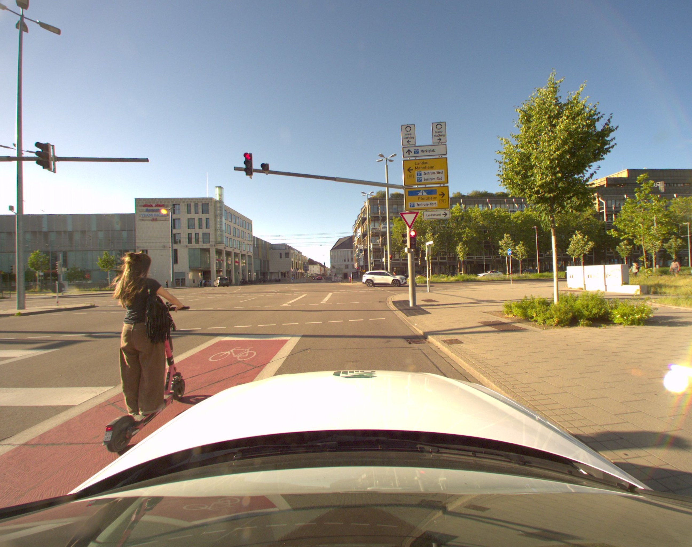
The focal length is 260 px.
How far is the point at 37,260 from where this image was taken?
130 ft

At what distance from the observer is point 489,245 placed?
6849 cm

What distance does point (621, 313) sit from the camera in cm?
591

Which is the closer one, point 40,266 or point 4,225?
point 40,266

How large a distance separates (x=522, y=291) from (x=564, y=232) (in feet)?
197

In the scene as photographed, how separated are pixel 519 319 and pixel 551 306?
3.48ft

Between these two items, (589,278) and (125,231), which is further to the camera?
(125,231)

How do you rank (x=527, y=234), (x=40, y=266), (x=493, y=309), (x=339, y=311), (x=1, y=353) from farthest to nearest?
1. (x=527, y=234)
2. (x=40, y=266)
3. (x=339, y=311)
4. (x=493, y=309)
5. (x=1, y=353)

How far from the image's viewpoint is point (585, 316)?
627cm

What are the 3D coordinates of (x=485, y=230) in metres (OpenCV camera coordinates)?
(35.37, -10.89, 68.06)

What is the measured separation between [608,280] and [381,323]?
1424 cm

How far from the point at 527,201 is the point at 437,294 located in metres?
9.15

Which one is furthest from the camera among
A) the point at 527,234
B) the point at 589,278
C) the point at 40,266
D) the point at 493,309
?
the point at 527,234

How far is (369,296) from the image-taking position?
1674cm

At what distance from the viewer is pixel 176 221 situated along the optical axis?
202 feet

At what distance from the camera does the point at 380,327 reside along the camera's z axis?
7.24m

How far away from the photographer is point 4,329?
7711 mm

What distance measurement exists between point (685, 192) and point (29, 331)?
124849 mm

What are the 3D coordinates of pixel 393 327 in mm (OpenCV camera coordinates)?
(1176, 1518, 7151)

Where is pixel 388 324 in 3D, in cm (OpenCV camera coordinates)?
(111, 152, 768)

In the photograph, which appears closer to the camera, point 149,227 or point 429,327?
point 429,327

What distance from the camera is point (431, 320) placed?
25.4 feet

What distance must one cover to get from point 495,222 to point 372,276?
45.7m
